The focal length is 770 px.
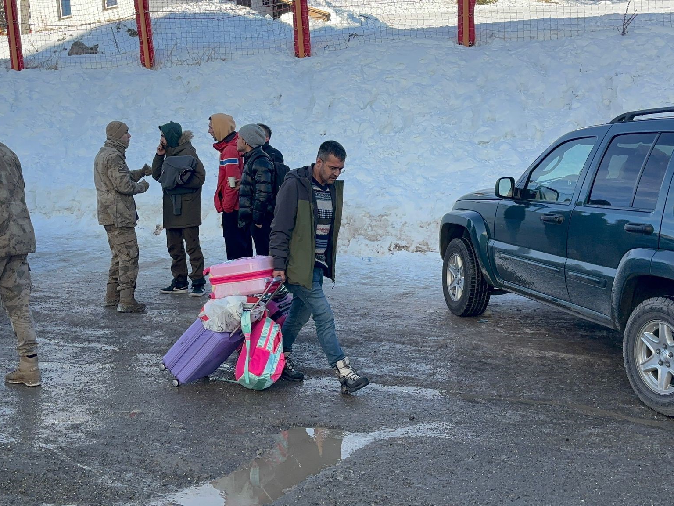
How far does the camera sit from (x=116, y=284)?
25.4 ft

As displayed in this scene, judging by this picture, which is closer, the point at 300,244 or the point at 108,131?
the point at 300,244

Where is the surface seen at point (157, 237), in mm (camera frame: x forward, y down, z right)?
(11371, -232, -2670)

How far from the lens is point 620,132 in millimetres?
5530

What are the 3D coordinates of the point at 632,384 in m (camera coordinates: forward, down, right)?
(4.97, 0.83, 1.86)

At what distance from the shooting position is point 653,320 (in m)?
4.80

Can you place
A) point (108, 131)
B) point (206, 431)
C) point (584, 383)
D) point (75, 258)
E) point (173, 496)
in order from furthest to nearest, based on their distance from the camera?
1. point (75, 258)
2. point (108, 131)
3. point (584, 383)
4. point (206, 431)
5. point (173, 496)

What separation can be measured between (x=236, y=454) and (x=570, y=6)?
19.8 meters

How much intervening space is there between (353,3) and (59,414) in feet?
75.0

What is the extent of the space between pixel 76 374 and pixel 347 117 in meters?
9.04

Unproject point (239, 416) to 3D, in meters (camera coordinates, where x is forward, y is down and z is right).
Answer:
(4.79, 1.02, -0.61)

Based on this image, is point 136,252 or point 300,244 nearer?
point 300,244

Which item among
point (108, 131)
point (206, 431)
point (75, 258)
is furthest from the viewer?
point (75, 258)

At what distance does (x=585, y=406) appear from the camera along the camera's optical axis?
495 cm

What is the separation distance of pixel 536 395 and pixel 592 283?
2.88 feet

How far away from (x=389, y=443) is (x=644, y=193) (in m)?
2.33

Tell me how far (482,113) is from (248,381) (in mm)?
9073

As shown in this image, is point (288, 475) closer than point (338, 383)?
Yes

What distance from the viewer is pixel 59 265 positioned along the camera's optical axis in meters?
9.74

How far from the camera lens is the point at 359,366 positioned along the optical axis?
5.83 meters

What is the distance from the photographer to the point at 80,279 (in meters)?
8.95

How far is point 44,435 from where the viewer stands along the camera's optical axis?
174 inches

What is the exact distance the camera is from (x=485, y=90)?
537 inches
